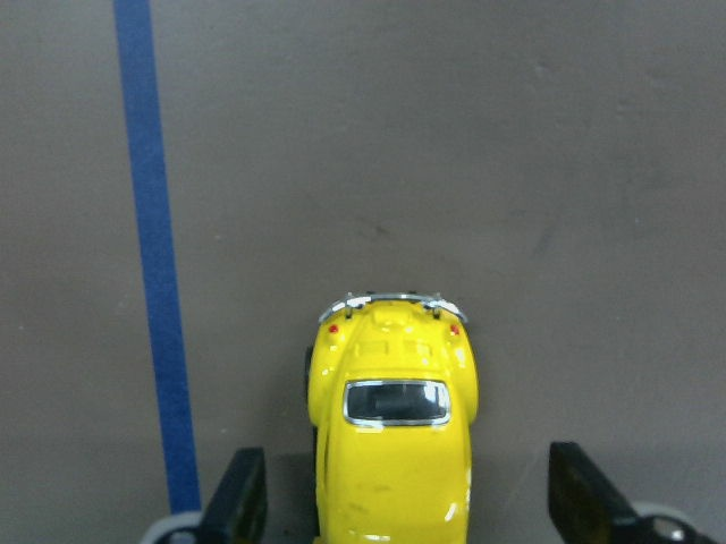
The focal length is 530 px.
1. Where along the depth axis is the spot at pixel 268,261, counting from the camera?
15.8 cm
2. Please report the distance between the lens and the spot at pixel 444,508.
13.0 cm
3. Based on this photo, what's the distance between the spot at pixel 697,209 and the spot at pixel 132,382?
17.9 cm
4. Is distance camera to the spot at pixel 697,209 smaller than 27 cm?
yep
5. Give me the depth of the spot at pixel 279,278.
15.9 cm
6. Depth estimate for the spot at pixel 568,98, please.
15.0 cm
